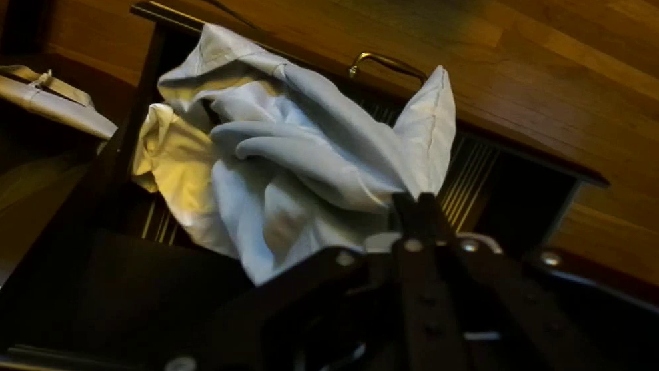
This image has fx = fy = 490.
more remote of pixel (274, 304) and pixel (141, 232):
Pixel (141, 232).
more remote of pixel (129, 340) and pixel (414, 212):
Pixel (129, 340).
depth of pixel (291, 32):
55.5 inches.
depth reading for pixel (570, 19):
62.9 inches.
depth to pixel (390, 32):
58.0 inches.
